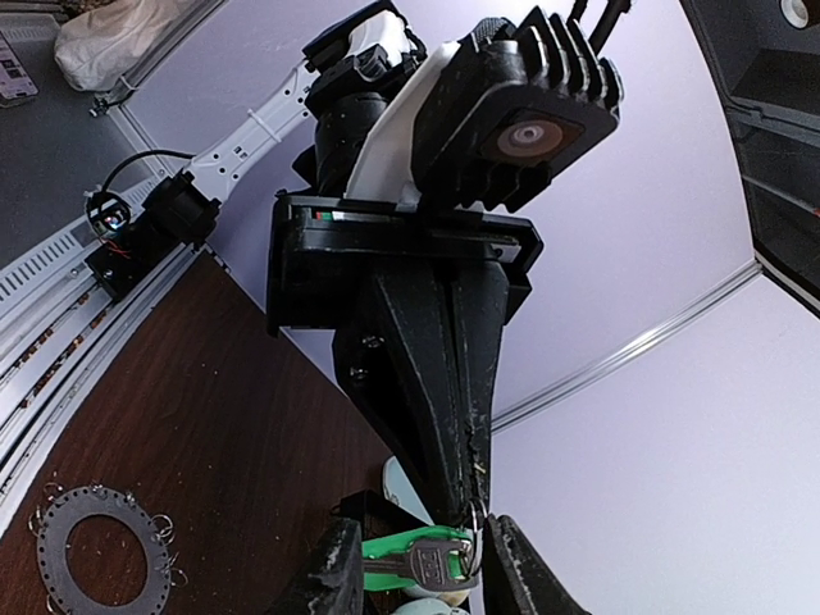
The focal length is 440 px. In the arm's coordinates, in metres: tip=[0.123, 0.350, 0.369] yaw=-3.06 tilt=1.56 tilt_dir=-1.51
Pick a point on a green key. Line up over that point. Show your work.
Green key: pixel (391, 550)
Where the gripper would land: (24, 613)
Gap right in the image ≈ 0.015 m
Gap up in the image ≈ 0.012 m
Image right, in the arm's axes = (cos(yaw), sin(yaw)) = (cos(-3.06), sin(-3.06)) = (-0.997, -0.082)
Image up, in the arm's axes = (-sin(yaw), cos(yaw)) = (0.082, -0.997)
Move = gap right × image right + gap up × image up = 0.015 × (-0.997, -0.082) + 0.012 × (0.082, -0.997) = (-0.014, -0.013) m
New position = tip + move = (0.123, 0.350) + (-0.014, -0.013) = (0.109, 0.337) m
Distance to move = √((-0.014)² + (-0.013)²) = 0.019 m
Lined up already (within 0.02 m)? 0.019 < 0.02, so yes
